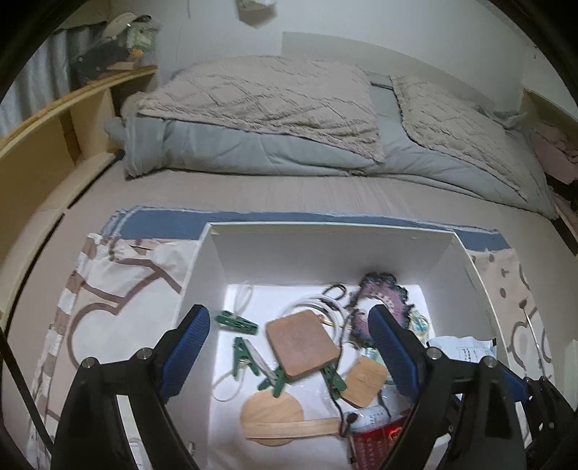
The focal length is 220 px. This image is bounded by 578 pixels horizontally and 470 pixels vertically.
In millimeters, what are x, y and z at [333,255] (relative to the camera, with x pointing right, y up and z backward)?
(55, -9, -261)

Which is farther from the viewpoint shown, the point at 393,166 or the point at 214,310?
the point at 393,166

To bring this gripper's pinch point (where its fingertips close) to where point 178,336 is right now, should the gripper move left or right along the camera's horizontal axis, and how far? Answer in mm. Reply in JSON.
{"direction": "left", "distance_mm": 46}

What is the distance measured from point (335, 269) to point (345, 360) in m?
0.12

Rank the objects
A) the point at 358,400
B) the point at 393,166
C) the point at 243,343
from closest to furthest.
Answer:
the point at 358,400 < the point at 243,343 < the point at 393,166

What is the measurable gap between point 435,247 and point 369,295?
115mm

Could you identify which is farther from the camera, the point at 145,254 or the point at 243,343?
the point at 145,254

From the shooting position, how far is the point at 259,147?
0.51 metres

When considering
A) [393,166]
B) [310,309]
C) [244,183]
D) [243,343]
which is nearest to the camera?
[243,343]

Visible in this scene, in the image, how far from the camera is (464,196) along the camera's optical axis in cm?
54.4

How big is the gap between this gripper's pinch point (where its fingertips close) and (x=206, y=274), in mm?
123

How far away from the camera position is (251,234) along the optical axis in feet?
0.77

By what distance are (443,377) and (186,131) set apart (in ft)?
2.02

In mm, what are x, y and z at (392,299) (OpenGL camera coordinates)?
(147, -72, -279)

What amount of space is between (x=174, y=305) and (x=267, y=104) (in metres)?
0.51

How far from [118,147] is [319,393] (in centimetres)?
84.6

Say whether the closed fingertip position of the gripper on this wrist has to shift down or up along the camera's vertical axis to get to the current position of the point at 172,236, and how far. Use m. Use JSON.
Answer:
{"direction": "up", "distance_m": 0.053}

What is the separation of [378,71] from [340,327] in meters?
0.94

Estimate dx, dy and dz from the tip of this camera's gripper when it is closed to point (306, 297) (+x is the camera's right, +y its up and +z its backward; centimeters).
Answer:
(2.6, -3.2, -16.1)

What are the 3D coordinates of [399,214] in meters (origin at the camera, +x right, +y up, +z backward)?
(0.256, 0.074, -0.456)

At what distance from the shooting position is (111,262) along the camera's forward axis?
0.28 metres

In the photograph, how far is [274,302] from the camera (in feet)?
0.95

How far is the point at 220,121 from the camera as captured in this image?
1.566 ft

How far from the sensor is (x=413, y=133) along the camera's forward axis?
0.54 meters

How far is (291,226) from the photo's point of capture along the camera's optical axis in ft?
0.75

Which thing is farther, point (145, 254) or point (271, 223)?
point (145, 254)

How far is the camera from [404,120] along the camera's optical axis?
565mm
